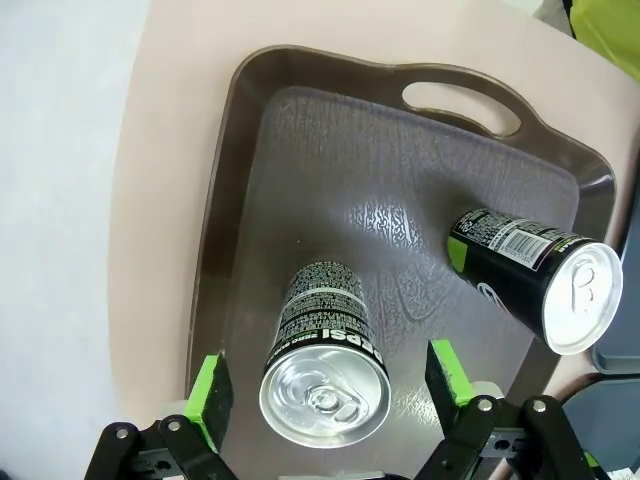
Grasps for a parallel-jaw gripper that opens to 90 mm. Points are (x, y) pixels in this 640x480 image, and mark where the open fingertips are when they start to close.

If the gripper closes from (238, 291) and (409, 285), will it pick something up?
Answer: No

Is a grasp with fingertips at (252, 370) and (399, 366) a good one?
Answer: Yes

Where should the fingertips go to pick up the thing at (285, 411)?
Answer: [[245, 363], [405, 359]]

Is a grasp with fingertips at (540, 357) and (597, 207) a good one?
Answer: Yes

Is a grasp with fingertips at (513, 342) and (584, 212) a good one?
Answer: Yes

